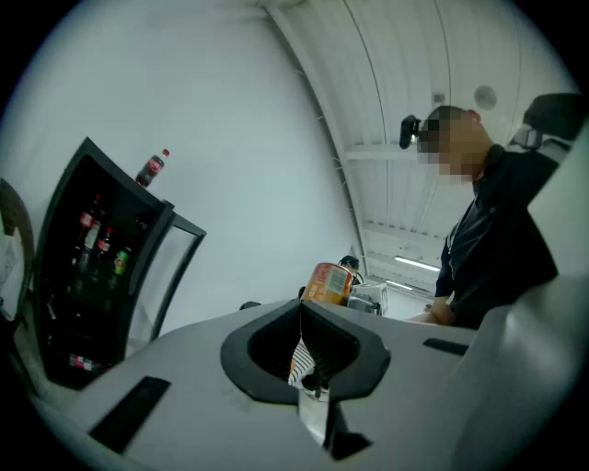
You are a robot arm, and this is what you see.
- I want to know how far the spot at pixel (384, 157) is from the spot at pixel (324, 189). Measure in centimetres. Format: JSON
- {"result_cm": 90.2}
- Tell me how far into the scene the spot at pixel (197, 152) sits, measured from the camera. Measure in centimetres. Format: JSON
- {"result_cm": 64.7}
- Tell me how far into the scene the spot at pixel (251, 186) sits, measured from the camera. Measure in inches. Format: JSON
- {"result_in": 37.0}
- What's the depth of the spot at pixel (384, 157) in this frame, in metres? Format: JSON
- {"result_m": 1.451}
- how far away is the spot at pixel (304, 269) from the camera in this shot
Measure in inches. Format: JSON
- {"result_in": 59.3}
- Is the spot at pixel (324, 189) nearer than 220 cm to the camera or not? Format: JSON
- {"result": true}
